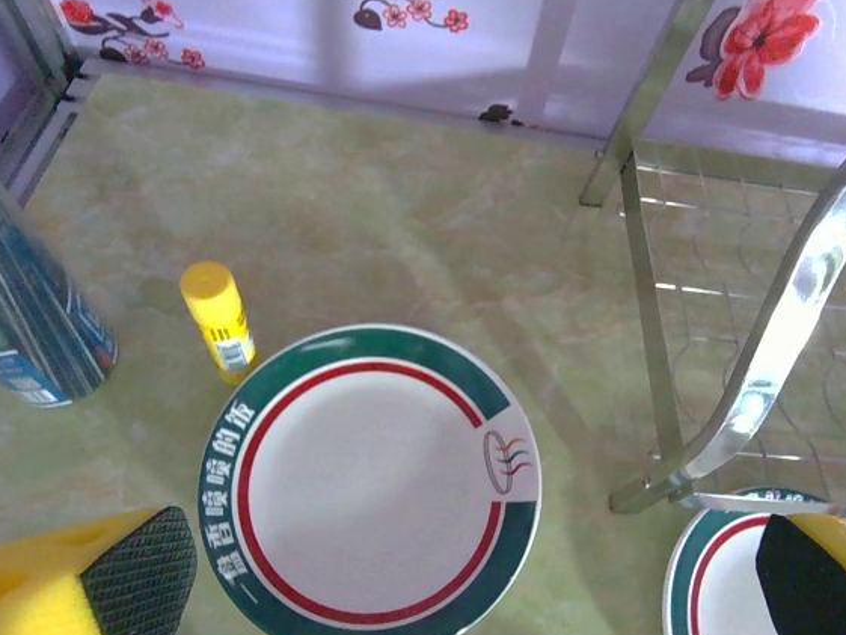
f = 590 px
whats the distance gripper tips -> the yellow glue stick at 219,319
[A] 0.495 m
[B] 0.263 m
B
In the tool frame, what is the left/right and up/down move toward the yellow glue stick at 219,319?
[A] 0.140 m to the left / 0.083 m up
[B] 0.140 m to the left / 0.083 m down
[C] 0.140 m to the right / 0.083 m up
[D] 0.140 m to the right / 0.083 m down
B
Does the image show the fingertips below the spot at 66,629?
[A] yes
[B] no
B
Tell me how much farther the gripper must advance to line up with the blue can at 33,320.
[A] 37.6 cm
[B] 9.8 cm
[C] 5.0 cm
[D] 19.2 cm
D
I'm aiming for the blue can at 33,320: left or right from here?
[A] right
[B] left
B
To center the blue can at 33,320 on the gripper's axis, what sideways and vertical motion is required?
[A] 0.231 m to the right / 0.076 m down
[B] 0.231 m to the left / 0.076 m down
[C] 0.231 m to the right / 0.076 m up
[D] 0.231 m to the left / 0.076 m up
B
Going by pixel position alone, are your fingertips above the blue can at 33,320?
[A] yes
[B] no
B
